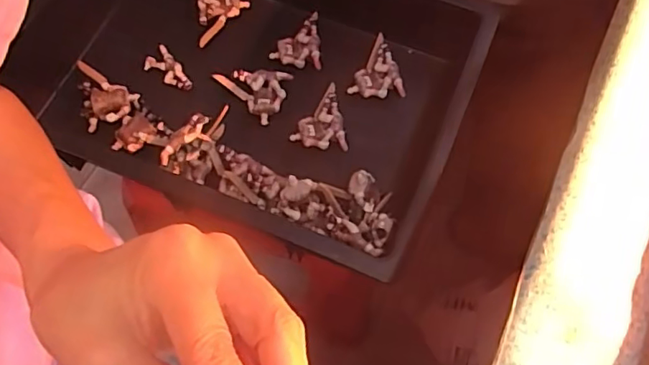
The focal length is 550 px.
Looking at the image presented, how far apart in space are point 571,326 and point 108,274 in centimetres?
18.1

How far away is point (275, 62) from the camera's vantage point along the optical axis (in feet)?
2.090

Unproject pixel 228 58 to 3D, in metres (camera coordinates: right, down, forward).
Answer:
(-0.112, -0.146, 0.650)

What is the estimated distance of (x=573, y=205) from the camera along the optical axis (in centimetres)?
24.8

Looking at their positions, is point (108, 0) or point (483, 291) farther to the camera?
point (483, 291)

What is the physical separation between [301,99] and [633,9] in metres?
0.374

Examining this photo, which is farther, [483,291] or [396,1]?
[483,291]

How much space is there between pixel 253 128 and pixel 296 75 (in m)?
0.078

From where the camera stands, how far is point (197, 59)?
644 millimetres

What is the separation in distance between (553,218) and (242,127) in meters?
0.420

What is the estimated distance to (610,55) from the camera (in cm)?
28.2

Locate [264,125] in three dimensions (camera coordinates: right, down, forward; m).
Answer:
(-0.066, -0.063, 0.612)

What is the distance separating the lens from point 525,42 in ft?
1.999

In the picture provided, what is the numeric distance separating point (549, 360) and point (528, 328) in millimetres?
14

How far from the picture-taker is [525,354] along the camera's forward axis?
22.3 cm

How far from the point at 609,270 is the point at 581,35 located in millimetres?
413

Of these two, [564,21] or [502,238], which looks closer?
[564,21]

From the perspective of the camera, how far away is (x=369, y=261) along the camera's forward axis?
0.464 metres

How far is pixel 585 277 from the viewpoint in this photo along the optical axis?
23.4cm

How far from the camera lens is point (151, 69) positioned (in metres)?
0.637

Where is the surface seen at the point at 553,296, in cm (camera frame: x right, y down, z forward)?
(9.6, 4.8, 23.2)

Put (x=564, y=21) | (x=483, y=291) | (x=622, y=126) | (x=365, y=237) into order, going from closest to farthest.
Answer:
(x=622, y=126), (x=365, y=237), (x=564, y=21), (x=483, y=291)

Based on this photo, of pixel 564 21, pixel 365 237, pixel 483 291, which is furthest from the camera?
pixel 483 291
